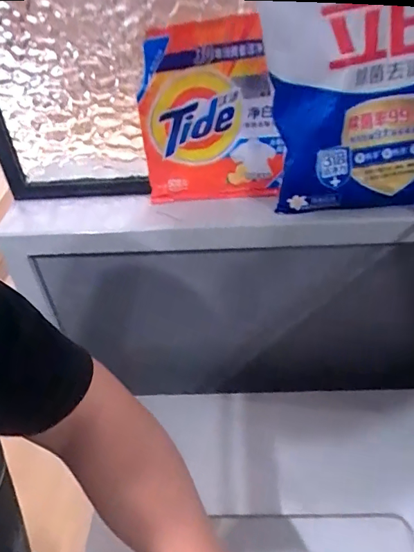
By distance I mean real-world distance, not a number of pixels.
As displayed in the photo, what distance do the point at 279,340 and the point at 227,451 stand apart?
0.174 metres

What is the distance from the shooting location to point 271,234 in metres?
0.523

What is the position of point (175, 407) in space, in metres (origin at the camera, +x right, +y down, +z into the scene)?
(-0.047, 0.197, 0.657)

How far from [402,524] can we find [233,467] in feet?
0.710

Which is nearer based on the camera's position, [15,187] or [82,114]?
[82,114]

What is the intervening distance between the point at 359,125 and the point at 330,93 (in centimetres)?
6.0

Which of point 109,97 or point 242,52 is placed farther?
point 109,97

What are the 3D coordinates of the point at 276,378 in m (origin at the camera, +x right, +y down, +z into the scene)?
(0.114, 0.167, 0.719)

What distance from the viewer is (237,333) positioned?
26.84 inches

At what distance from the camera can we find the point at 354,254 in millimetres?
536

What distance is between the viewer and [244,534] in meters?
0.561

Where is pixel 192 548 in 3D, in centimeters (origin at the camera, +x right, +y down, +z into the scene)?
(-1.2, 22.9, 36.8)

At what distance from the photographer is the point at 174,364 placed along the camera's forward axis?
772 mm

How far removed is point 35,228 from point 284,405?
1.407ft

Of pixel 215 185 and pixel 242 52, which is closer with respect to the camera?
pixel 242 52

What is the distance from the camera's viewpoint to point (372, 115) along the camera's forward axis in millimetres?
470

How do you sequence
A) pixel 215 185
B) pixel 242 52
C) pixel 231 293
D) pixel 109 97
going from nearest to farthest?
pixel 242 52 → pixel 109 97 → pixel 215 185 → pixel 231 293

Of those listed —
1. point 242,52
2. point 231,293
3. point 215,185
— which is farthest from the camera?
point 231,293

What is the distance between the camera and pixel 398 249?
527 millimetres

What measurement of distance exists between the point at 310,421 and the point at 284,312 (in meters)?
0.169

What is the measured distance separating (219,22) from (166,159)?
156 millimetres

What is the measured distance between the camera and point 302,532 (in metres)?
0.557

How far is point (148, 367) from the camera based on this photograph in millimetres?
788
